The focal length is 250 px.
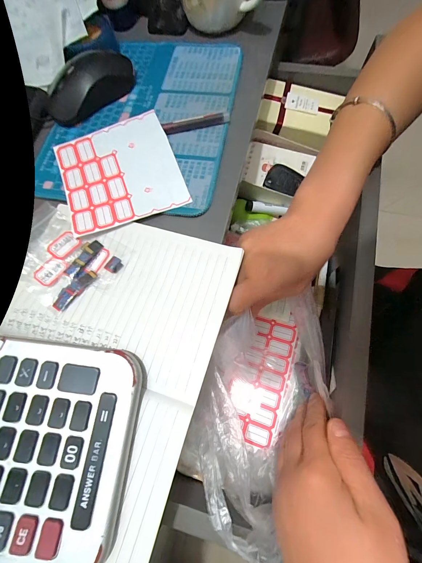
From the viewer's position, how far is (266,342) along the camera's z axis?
30.6 centimetres

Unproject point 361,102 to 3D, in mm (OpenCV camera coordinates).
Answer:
(142, -168, 232)

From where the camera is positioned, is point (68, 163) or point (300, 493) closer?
point (300, 493)

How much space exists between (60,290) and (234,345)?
199 mm

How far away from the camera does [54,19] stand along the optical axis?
1.013 feet

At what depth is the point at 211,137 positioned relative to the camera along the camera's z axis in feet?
0.89

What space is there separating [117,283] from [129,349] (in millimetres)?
62

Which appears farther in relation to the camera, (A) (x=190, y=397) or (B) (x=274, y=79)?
(B) (x=274, y=79)

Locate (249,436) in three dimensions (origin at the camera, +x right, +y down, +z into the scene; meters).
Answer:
(0.042, 0.167, 0.266)

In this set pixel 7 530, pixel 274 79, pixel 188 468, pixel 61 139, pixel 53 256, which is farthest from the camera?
pixel 274 79

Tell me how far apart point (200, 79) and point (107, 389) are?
0.36 metres

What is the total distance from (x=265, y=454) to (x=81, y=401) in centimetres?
19.2

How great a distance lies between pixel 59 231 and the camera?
0.774 ft

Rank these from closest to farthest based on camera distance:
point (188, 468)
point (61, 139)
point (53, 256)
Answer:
point (53, 256) < point (188, 468) < point (61, 139)

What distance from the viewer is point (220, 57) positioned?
1.014ft

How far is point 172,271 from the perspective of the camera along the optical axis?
0.23 metres

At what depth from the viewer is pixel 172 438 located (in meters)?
0.18

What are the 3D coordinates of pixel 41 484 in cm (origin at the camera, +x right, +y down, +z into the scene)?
(-11.1, 13.3, 16.2)

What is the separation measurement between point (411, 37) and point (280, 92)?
213 mm

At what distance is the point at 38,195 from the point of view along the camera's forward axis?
265mm

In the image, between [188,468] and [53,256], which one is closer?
[53,256]

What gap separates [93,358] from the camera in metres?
0.19

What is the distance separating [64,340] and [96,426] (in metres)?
0.08
